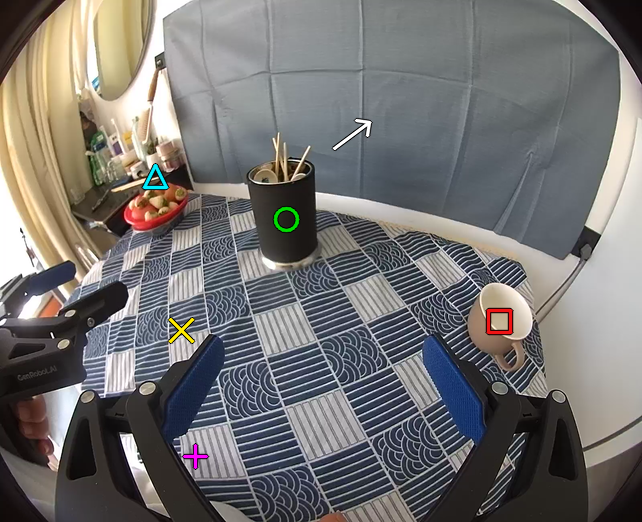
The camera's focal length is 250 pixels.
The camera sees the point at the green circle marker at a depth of 0.366 m.
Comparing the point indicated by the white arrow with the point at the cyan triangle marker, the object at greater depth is the point at the cyan triangle marker.
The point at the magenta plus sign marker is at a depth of 0.208 m.
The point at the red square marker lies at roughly 0.298 m from the camera.
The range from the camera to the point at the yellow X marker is 0.341 m.
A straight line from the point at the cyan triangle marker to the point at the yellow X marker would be 0.623 m long.
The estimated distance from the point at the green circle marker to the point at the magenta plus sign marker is 0.359 m.
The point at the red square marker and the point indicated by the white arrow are 0.440 m apart.
